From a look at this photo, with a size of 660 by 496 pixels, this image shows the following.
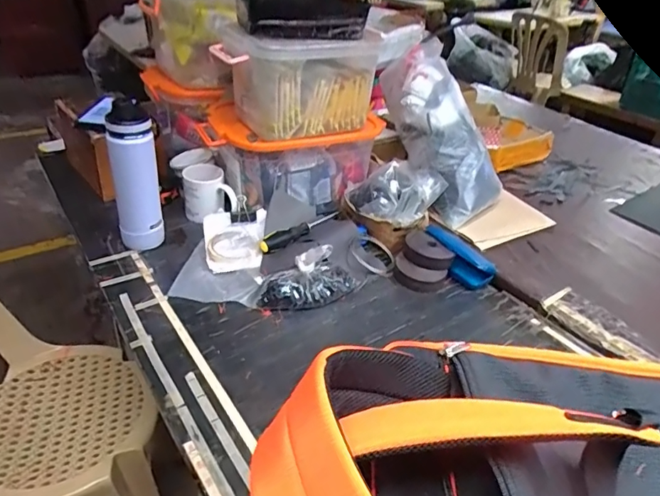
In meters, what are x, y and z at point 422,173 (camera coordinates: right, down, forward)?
(0.193, -0.154, 1.013)

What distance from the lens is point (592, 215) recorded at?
1115 millimetres

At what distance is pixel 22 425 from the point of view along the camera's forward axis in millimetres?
953

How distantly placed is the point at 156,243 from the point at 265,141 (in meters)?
0.28

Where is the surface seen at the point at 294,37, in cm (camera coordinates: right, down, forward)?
(-5.8, -34.8, 80.0)

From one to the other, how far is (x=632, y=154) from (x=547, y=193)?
434 mm

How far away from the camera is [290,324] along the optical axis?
0.77 metres

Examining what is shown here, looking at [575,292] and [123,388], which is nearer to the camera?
[575,292]

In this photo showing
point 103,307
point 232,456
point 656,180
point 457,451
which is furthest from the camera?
point 103,307

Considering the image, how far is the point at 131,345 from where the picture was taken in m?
0.71

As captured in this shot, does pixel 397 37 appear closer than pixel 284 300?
No

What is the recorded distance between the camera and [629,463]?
41.1 centimetres

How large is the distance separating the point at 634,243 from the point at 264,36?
86.8cm

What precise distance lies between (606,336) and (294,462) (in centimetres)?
65.0

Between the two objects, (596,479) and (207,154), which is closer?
(596,479)

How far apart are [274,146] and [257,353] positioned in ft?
1.29

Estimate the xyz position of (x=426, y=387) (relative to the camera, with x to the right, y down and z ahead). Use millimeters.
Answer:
(83, 120, 422)

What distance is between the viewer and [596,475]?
392 mm

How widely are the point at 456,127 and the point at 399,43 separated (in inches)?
12.63

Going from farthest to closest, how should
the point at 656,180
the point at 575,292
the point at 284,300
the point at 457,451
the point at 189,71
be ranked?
the point at 656,180
the point at 189,71
the point at 575,292
the point at 284,300
the point at 457,451

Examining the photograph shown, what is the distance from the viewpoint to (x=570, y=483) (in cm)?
38.9

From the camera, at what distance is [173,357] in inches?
27.66

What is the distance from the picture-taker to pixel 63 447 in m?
0.93
